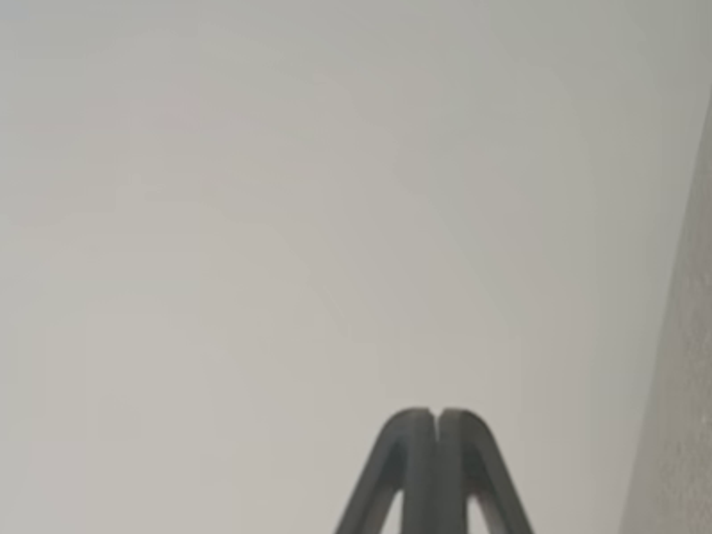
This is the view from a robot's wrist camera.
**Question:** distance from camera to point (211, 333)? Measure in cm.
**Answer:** Roughly 59.1 cm.

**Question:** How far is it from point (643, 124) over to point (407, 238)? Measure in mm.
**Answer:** Close to 165 mm.

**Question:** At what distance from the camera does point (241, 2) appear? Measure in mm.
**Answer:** Its depth is about 517 mm.

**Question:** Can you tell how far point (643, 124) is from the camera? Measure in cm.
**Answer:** Maybe 54.2 cm.

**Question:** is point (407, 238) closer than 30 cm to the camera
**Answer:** no

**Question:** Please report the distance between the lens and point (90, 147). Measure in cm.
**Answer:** 54.7 cm from the camera.

